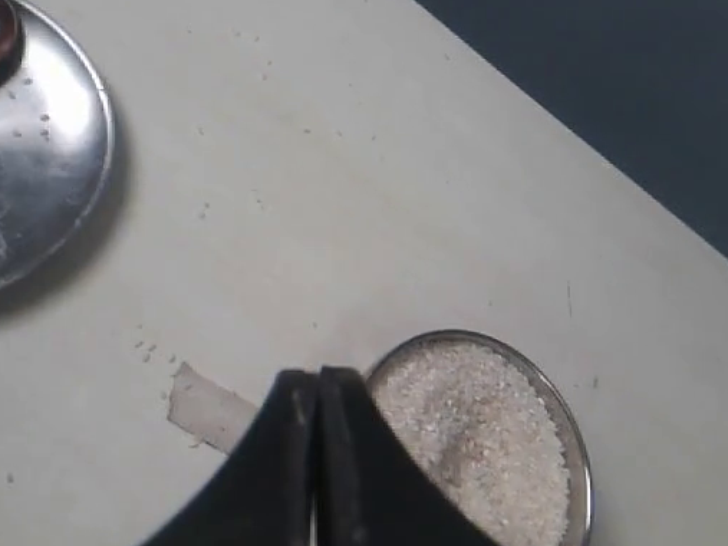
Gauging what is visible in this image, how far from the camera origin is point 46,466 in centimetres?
33.1

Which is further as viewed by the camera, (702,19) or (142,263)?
(702,19)

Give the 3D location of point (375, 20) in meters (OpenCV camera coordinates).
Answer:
(0.009, -0.188, 0.521)

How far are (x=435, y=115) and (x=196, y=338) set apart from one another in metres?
0.245

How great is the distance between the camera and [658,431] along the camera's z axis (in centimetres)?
49.5

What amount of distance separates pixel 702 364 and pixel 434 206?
0.758 feet

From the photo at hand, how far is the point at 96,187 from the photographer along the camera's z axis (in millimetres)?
372

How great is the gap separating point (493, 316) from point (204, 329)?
19.2 cm

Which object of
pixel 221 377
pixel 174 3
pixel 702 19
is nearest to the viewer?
pixel 221 377

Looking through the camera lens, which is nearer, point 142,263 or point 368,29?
point 142,263

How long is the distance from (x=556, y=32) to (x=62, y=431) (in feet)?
2.016

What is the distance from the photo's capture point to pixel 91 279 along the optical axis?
368 mm

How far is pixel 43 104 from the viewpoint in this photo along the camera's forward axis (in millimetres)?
382

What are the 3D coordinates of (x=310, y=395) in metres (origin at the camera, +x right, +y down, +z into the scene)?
(-0.008, 0.018, 0.105)

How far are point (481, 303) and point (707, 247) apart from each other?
230 millimetres

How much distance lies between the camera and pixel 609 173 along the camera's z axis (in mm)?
568

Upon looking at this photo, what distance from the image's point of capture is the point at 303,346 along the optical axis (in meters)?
0.406

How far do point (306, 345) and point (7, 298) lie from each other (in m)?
0.159

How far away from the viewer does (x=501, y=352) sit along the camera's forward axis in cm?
38.7

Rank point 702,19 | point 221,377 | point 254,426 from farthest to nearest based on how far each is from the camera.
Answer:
1. point 702,19
2. point 221,377
3. point 254,426

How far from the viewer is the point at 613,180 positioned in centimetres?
56.8

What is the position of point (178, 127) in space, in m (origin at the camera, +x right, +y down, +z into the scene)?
(-0.112, -0.088, 0.421)

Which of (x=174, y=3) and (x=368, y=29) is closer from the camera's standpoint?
(x=174, y=3)
